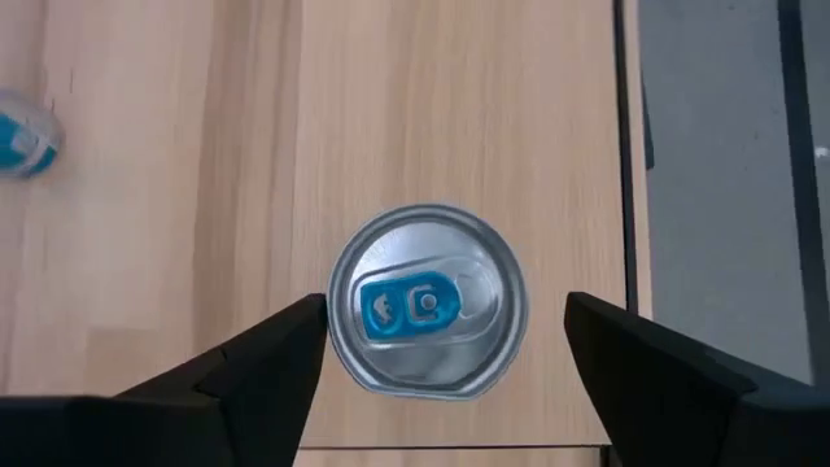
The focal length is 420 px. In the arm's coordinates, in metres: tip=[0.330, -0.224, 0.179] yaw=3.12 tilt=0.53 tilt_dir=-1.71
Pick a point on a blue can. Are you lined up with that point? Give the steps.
Blue can: pixel (30, 127)
Going straight down, the gripper lands at: (412, 306)
Offset right in the picture ≈ -0.239 m
Offset up in the picture ≈ 0.110 m
Picture right, in the arm's axes = (cos(yaw), sin(yaw)) = (cos(3.12), sin(3.12)) = (-1.000, 0.022)
Picture up, in the arm's axes = (-sin(yaw), cos(yaw)) = (-0.022, -1.000)
Move = offset right × picture right + offset up × picture up = -0.239 × (-1.000, 0.022) + 0.110 × (-0.022, -1.000) = (0.237, -0.115) m
Target = tip + move = (0.330, -0.224) + (0.237, -0.115) = (0.567, -0.339) m
Distance to move = √(0.237² + (-0.115)²) = 0.263 m
Lined up (within 0.02 m)? 0.263 ≥ 0.02, so no
